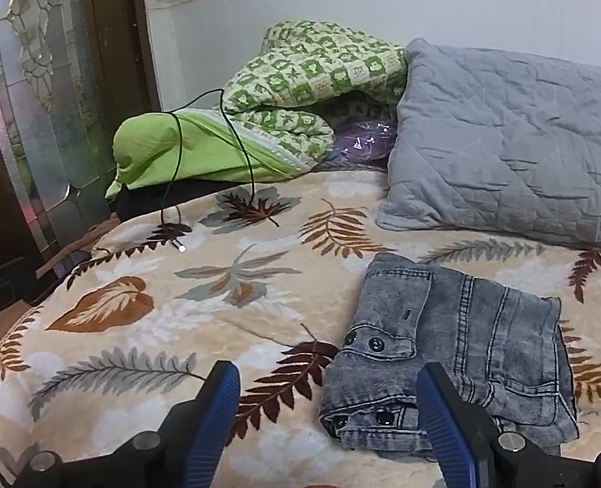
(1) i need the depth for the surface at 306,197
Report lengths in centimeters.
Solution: Around 68.6 cm
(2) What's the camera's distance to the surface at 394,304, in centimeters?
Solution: Around 35.2 cm
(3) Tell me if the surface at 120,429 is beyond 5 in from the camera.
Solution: Yep
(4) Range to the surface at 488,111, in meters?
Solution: Around 0.552 m
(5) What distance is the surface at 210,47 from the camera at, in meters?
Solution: Around 1.087 m
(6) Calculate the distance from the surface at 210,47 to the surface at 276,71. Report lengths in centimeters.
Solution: Around 57.5 cm
